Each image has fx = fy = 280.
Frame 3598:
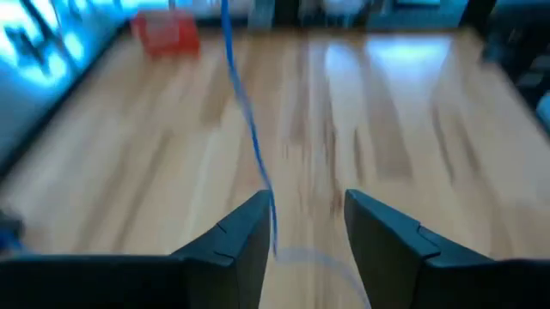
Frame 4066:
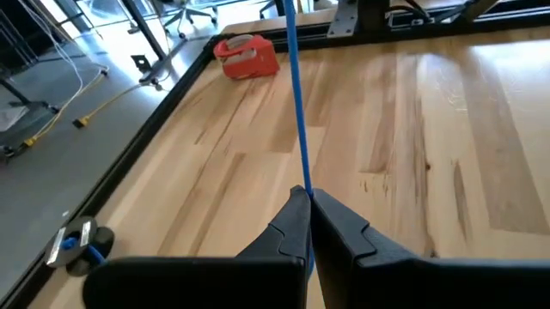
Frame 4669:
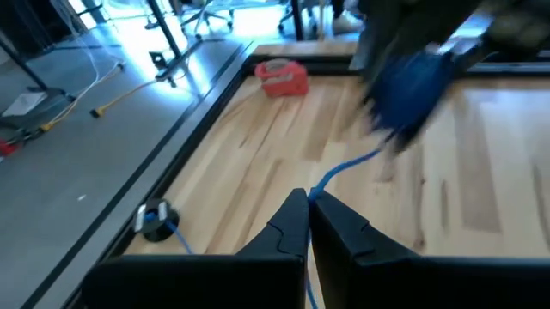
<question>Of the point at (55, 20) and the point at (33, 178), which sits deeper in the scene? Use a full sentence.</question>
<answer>In terms of distance to the camera, between the point at (55, 20) and the point at (33, 178) the larger belongs to the point at (55, 20).</answer>
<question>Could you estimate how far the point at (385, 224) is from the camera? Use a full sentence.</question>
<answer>Measured from the camera, the point at (385, 224) is 394 mm away.</answer>
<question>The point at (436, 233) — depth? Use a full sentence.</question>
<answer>From the viewpoint of this photo, the point at (436, 233) is 370 mm away.</answer>
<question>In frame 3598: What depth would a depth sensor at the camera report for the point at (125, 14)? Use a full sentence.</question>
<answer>The camera's distance to the point at (125, 14) comes out to 641 mm.</answer>
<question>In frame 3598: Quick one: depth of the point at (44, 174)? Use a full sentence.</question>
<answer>Along the camera's viewing axis, the point at (44, 174) is 376 mm out.</answer>
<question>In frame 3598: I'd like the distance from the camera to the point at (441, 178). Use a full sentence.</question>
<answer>Measured from the camera, the point at (441, 178) is 333 mm away.</answer>
